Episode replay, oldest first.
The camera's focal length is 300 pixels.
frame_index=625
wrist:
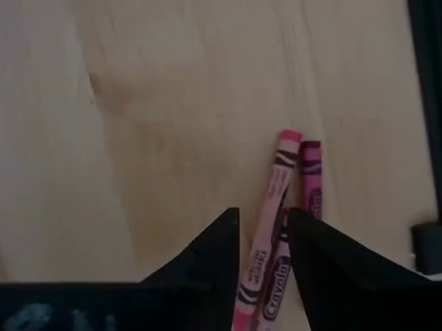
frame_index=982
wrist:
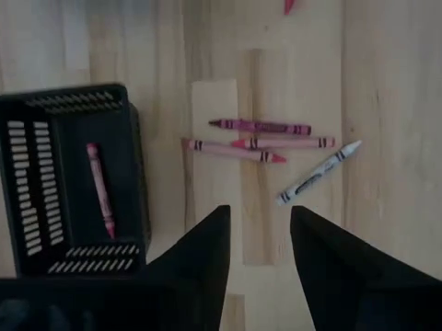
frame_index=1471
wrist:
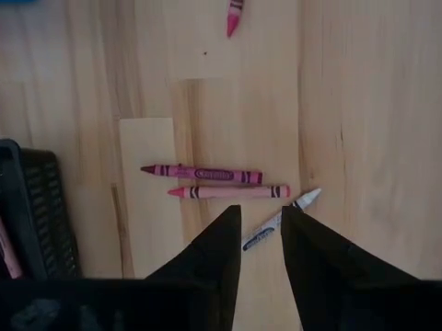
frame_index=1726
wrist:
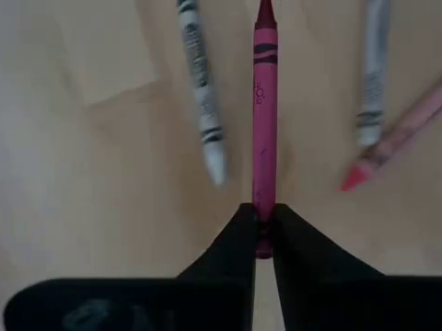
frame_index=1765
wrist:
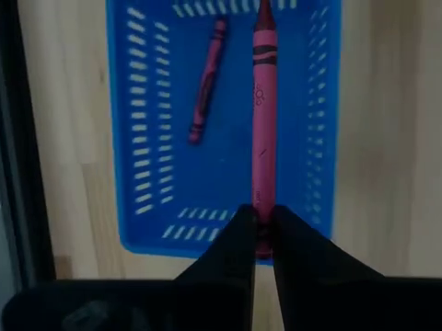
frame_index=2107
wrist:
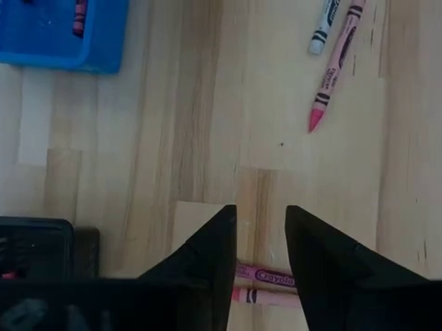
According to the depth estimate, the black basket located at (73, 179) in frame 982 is 29.8 centimeters from the camera.
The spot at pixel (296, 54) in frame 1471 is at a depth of 20.6 centimeters.
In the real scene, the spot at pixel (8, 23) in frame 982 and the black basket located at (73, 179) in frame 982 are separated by 15.9 centimeters, point to point.
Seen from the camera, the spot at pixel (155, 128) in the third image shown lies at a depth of 22.7 centimeters.
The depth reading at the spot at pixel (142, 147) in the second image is 28.7 centimeters.
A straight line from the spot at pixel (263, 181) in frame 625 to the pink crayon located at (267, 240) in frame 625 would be 2.6 centimeters long.
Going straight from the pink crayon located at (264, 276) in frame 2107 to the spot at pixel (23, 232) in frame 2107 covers 17.2 centimeters.
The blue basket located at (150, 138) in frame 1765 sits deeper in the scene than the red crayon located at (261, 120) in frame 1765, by 9.8 centimeters.
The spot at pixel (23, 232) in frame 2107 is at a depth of 21.8 centimeters.
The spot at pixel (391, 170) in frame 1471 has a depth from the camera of 21.2 centimeters.
